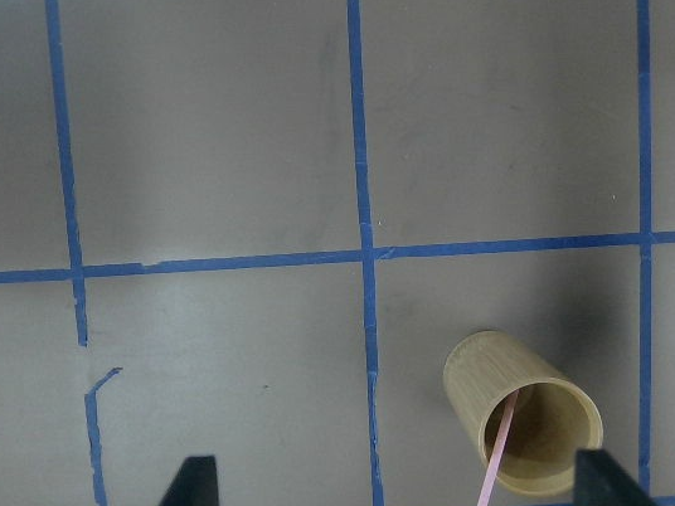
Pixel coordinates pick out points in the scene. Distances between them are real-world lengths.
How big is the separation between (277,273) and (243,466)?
174 mm

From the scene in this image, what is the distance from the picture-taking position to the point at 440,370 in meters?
0.505

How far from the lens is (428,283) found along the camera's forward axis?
496 mm

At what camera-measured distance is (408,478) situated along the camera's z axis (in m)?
0.515

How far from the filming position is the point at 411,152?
19.07 inches

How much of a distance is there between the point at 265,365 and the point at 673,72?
419 mm

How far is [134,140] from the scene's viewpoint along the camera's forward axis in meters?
0.485

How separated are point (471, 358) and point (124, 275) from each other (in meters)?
0.295

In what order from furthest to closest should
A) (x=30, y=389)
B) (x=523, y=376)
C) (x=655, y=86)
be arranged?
(x=30, y=389) → (x=655, y=86) → (x=523, y=376)

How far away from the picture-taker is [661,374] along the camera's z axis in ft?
1.652

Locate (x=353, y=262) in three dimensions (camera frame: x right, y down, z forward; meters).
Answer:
(0.013, 0.008, 0.495)

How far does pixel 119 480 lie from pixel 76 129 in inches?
11.97

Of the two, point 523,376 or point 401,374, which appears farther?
point 401,374

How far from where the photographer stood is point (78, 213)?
49.2 cm

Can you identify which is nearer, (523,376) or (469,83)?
(523,376)

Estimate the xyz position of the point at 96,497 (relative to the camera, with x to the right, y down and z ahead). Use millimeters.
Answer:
(-212, 216, 519)

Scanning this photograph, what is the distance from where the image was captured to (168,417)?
1.675 feet

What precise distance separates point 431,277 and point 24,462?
390mm

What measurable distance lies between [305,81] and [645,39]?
0.917 feet

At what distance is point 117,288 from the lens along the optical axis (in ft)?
1.635

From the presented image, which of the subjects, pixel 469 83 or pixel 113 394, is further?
pixel 113 394

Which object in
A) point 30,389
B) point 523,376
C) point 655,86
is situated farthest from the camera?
point 30,389

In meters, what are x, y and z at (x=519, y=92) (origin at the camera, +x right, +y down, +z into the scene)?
(0.149, -0.132, 0.478)
